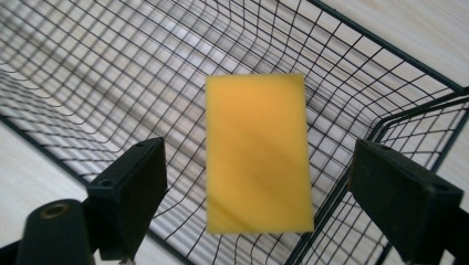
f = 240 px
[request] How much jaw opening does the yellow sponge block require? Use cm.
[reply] 6.6 centimetres.
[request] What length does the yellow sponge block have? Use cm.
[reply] 10.4 centimetres.
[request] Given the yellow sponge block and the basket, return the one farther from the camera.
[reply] The basket.
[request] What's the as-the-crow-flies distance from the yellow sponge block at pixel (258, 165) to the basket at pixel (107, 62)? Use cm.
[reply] 15.8 centimetres.
